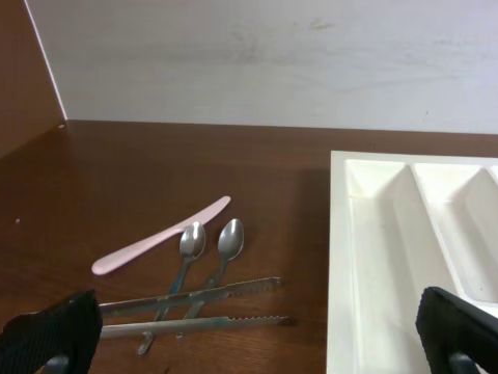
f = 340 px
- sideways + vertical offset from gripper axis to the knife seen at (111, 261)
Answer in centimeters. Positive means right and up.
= (-15.5, -14.8)
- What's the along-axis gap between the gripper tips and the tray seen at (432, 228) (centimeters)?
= 18.7
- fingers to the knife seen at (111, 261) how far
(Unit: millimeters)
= 297
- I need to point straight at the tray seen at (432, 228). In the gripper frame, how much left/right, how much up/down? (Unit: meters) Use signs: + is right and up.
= (0.155, -0.094)
